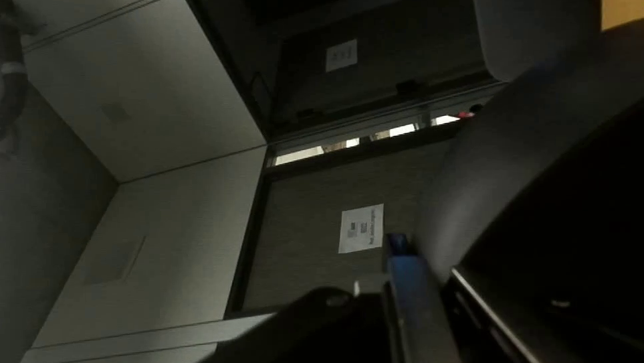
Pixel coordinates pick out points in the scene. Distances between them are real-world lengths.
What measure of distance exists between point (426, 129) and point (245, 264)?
4.038 ft

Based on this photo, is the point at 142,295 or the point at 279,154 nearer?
the point at 142,295

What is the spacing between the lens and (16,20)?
2.642m

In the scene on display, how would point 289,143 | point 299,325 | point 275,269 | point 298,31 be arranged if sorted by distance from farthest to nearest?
point 298,31, point 289,143, point 275,269, point 299,325

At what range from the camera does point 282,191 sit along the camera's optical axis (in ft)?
9.315

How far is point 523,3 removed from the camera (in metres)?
1.165

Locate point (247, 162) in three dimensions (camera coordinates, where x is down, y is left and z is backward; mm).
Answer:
(-118, 467, -3063)

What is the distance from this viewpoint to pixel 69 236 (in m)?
3.066

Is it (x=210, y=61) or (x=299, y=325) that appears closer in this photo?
(x=299, y=325)

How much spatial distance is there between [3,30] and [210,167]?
4.305ft

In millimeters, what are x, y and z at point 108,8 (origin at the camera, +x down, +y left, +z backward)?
(-893, 1106, -2570)

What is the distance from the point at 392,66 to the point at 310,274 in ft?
5.192

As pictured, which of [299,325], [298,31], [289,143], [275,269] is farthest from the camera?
[298,31]

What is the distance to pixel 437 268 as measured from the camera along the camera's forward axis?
126 mm

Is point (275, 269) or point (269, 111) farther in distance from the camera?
point (269, 111)

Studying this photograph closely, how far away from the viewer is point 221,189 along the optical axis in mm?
2979

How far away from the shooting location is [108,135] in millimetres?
3160

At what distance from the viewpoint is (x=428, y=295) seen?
108 mm

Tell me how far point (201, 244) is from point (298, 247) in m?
0.574

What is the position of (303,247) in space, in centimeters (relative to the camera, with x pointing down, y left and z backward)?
(33.9, 9.6, -250.4)

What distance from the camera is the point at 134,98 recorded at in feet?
9.669

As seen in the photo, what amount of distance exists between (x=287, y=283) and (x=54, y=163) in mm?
1736

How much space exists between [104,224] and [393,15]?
249.3 cm
